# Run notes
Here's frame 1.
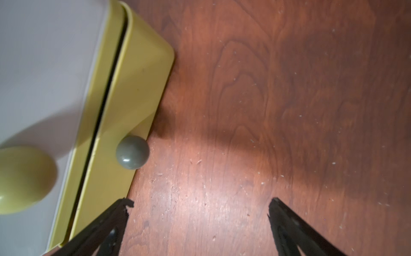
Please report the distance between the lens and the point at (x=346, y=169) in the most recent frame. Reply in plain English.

Roughly 10.9 centimetres from the viewpoint.

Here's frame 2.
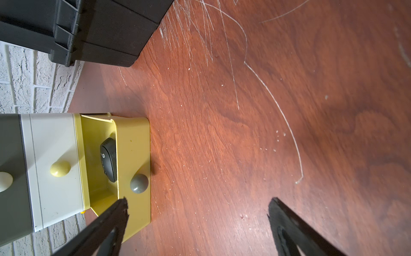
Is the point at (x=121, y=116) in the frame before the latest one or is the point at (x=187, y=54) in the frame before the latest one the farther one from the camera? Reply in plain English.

The point at (x=187, y=54) in the frame before the latest one.

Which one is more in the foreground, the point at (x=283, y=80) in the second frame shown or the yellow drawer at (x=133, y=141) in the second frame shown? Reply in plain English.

The point at (x=283, y=80) in the second frame shown, it seems.

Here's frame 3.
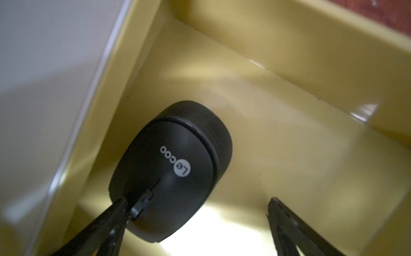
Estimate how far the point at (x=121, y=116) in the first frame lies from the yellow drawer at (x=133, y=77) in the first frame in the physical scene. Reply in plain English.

About 3.1 centimetres.

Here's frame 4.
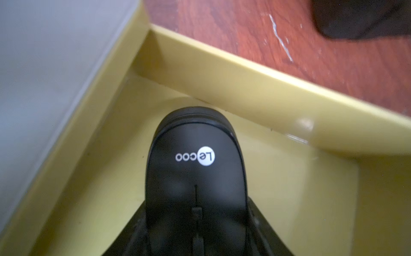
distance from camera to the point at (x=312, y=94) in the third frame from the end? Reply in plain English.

It's about 10.7 centimetres away.

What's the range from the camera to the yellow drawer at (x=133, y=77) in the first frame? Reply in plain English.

11.1 centimetres from the camera.

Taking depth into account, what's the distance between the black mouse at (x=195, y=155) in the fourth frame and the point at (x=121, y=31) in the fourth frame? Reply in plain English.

Looks like 5.8 centimetres.

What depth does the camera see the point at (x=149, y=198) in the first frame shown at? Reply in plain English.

Roughly 16.9 centimetres.

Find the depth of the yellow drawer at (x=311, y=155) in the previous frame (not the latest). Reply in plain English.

Roughly 9.9 centimetres from the viewpoint.

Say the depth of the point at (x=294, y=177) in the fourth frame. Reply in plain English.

It's about 10.9 centimetres away.

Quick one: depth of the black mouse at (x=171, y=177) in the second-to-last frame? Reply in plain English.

The camera is 8.9 centimetres from the black mouse at (x=171, y=177) in the second-to-last frame.

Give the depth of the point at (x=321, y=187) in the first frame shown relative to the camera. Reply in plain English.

11.5 centimetres from the camera.

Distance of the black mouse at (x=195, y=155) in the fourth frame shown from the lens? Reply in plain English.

Its depth is about 6.9 centimetres.

